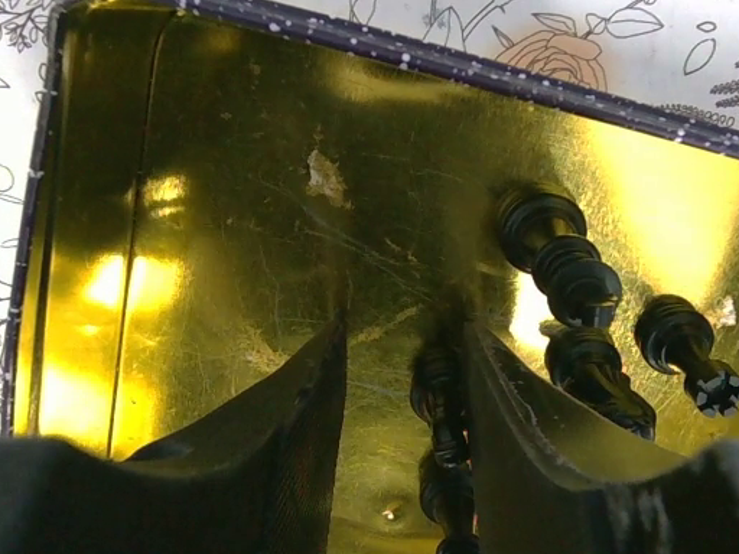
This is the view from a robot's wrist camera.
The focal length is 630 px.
extra depth of the tin floor at pixel <225, 194> over the spot at <280, 32>: 60 millimetres.
depth of the spot at <635, 224>: 142 millimetres.
viewer distance to the spot at <596, 400>: 137 millimetres.
the spot at <169, 29> observed depth: 127 millimetres.
the spot at <280, 32> to the tin floor at pixel <225, 194> dist: 65 millimetres.
the spot at <660, 332> depth value: 146 millimetres.
